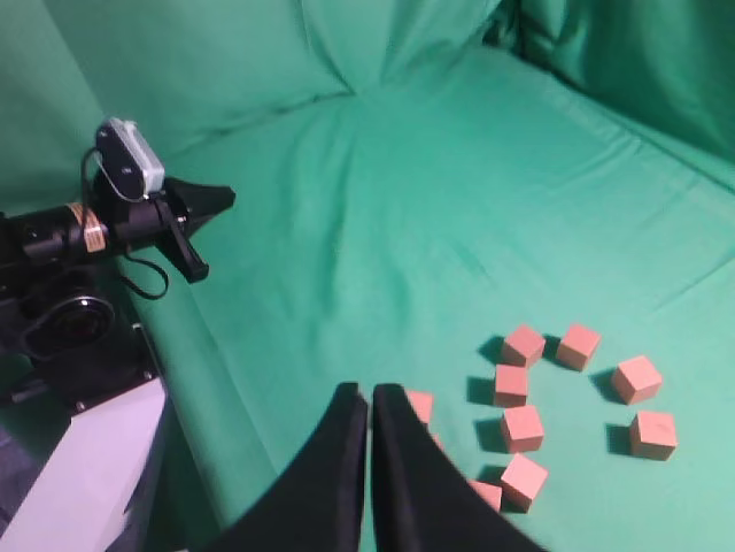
How far do you reckon point <268, 329> is from point <629, 178>? [inches]
Answer: roughly 21.0 in
Distance of the cubes at <523, 429> from the lens? [inches]
Answer: roughly 19.9 in
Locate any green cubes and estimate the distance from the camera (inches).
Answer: not in this picture
